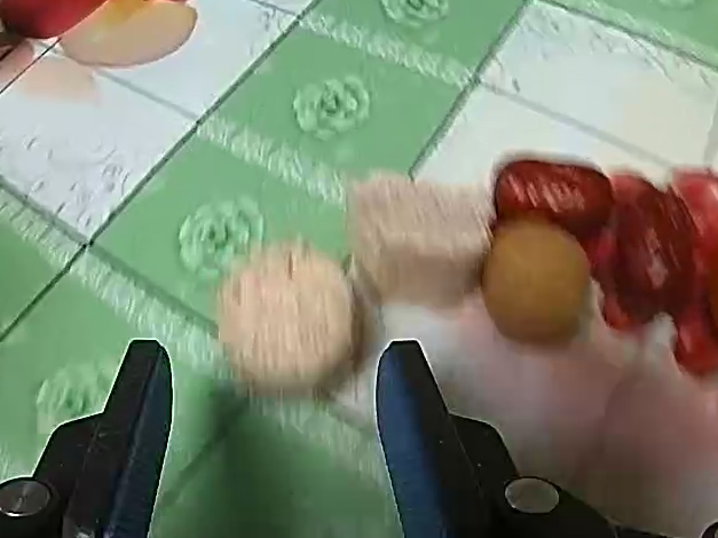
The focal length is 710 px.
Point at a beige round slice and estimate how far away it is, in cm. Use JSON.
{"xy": [289, 317], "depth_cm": 13.5}
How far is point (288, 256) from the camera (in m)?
0.141
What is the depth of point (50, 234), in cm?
18.0
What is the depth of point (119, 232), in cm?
17.7
